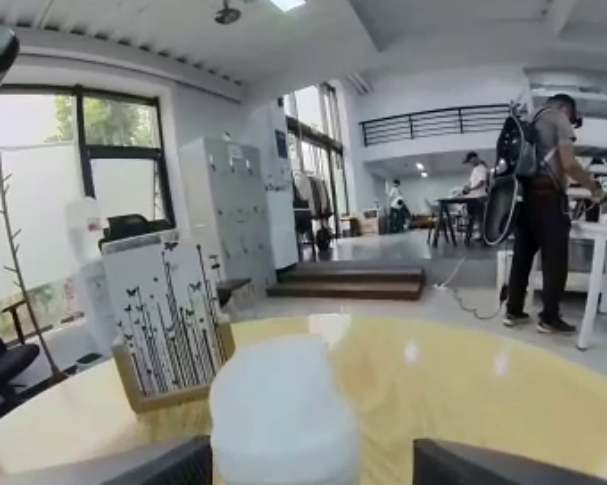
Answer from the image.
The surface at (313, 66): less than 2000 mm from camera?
no
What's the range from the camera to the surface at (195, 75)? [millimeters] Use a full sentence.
Along the camera's viewing axis, the surface at (195, 75) is 3057 mm out.
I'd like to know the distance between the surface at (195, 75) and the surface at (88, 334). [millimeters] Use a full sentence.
A string stretched from the surface at (195, 75) to the surface at (88, 334) would measure 3061 mm.
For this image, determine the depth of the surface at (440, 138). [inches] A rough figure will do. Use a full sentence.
The surface at (440, 138) has a depth from the camera of 216 in.
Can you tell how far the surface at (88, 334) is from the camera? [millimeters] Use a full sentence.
The surface at (88, 334) appears at a camera distance of 1776 mm.
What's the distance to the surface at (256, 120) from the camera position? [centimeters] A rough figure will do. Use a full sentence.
In camera coordinates, the surface at (256, 120) has a depth of 417 cm.
